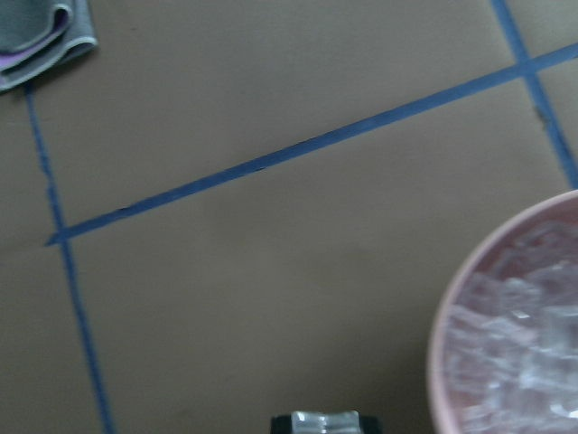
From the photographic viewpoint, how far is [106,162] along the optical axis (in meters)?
0.370

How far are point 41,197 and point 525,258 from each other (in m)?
0.393

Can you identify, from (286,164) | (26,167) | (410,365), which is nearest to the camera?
(410,365)

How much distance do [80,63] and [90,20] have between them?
0.132 ft

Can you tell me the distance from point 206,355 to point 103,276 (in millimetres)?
114

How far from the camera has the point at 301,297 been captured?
0.324 metres

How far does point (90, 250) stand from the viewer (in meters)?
0.365

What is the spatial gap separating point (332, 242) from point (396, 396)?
120 mm

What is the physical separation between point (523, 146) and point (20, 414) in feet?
1.539

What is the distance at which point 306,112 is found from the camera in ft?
1.102

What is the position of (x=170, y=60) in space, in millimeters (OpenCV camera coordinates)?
(-105, -136, 365)

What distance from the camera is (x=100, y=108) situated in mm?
375

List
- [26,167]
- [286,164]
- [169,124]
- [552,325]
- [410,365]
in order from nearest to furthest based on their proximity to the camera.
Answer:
1. [552,325]
2. [410,365]
3. [286,164]
4. [169,124]
5. [26,167]

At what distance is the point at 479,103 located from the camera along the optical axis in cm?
30.9

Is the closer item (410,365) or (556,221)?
(556,221)

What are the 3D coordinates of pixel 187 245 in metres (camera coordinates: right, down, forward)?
(-0.085, 0.025, 0.347)

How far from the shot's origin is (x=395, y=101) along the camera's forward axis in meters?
0.322

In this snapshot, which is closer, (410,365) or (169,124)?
(410,365)

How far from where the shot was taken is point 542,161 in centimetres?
29.7

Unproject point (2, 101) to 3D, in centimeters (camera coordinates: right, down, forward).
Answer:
(-27.6, -10.9, 39.9)

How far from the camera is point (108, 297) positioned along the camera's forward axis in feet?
1.173

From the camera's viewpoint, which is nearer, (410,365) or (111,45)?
(410,365)

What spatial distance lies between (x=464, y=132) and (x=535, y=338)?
0.498 feet
